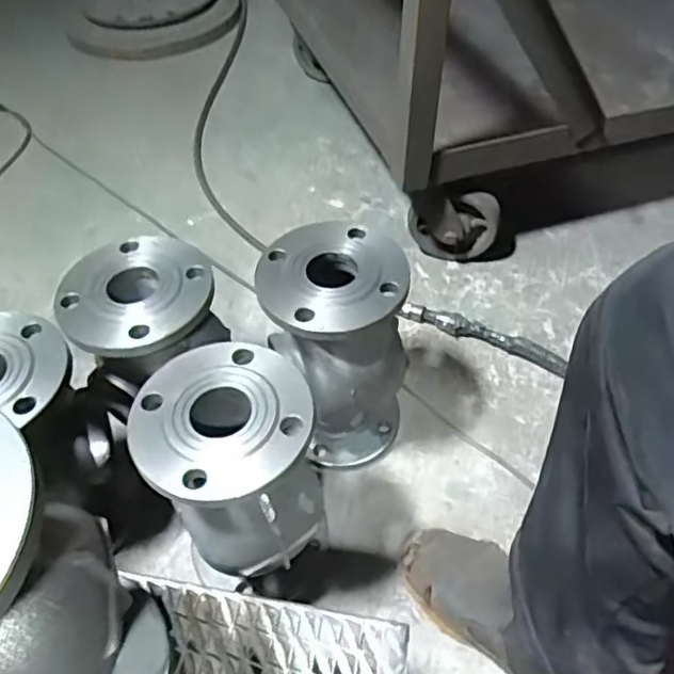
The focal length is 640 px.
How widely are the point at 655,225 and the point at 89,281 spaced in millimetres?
923

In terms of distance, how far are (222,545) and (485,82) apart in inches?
32.37

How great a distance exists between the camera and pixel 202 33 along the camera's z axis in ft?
4.77

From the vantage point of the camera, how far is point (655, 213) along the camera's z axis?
1127mm

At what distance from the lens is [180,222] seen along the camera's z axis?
1.11 m

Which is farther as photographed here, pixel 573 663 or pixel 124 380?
pixel 124 380

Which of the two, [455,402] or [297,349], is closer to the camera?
[297,349]

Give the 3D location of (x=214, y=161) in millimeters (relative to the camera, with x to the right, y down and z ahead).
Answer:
(-232, -333, 1216)

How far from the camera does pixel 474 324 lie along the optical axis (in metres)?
0.93

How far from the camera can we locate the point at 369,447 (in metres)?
0.81

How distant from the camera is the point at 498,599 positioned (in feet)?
2.07

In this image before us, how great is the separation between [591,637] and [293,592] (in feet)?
1.02

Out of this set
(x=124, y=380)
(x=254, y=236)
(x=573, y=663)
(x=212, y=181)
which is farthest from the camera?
(x=212, y=181)

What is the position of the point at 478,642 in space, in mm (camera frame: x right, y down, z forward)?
(140, 304, 636)

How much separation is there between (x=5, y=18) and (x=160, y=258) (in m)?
1.49

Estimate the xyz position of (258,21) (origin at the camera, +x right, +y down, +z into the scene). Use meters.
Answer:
(-0.212, -0.851, 1.730)

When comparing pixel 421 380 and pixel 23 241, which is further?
pixel 23 241

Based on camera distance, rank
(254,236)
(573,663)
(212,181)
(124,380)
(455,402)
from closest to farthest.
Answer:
(573,663)
(124,380)
(455,402)
(254,236)
(212,181)

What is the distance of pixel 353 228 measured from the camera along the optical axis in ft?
2.21

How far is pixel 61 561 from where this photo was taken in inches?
13.59

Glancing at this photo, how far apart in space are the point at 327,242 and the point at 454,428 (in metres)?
0.33

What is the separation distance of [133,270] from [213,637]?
13.97 inches

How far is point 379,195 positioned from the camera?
1.14 m
